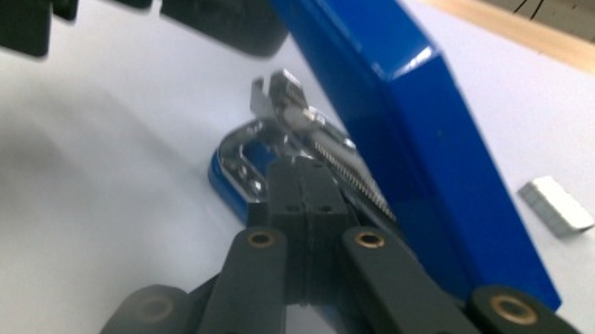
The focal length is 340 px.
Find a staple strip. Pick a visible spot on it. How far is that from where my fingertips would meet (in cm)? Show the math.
Where the fingertips would meet: at (290, 183), depth ~ 11.2 cm
Staple strip: at (558, 205), depth ~ 13.7 cm
Forward = object depth - fingertip depth = 13.7 - 11.2 = 2.5 cm
Right of the fingertips ~ 11.1 cm
Down from the fingertips ~ 1.1 cm
Total distance = sqrt(forward**2 + right**2 + down**2) = sqrt(2.5**2 + 11.1**2 + 1.1**2) = 11.4 cm
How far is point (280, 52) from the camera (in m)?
0.209
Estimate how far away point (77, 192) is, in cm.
13.9
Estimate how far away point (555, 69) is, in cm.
21.1
